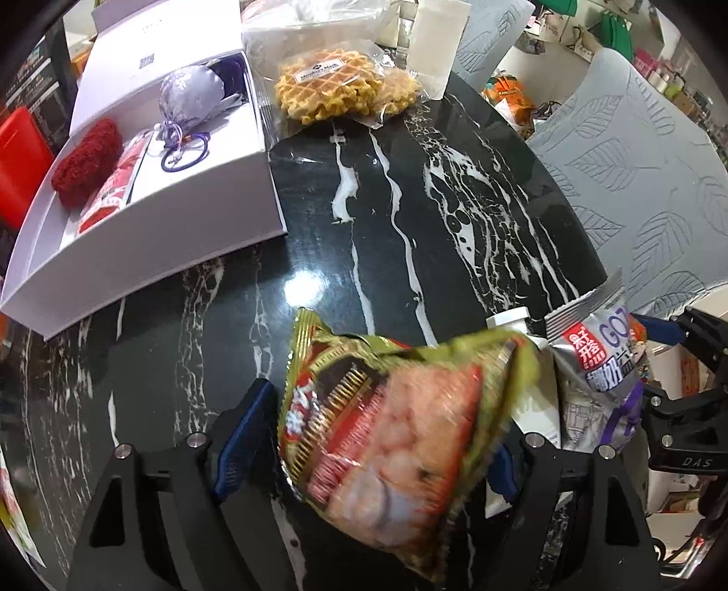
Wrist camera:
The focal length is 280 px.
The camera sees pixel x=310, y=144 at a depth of 184 millimeters.
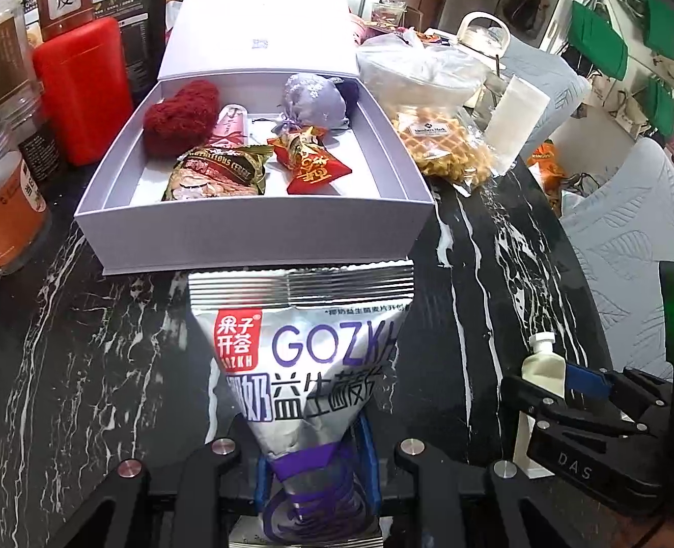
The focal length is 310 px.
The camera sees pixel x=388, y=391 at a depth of 169 millimeters.
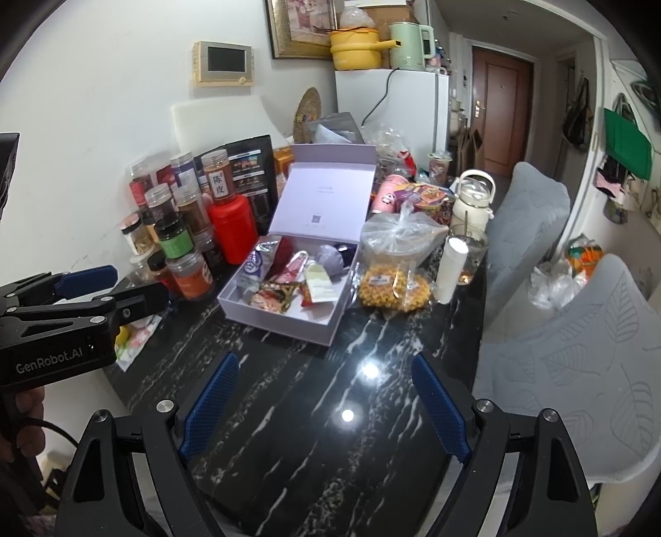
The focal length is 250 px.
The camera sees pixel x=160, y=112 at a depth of 431 millimeters.
